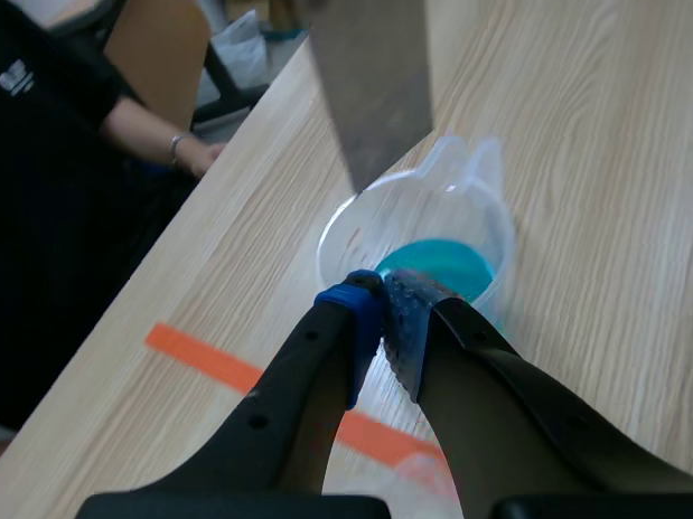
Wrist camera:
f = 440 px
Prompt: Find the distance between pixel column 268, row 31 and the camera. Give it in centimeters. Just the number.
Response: 177.0

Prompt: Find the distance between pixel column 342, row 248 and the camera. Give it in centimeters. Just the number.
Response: 24.1

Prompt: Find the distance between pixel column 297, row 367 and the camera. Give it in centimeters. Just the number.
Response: 7.8

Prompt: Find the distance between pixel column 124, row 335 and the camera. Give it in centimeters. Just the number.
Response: 35.9

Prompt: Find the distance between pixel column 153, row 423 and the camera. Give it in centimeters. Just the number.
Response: 30.3

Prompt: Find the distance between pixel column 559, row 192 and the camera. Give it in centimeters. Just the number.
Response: 29.8

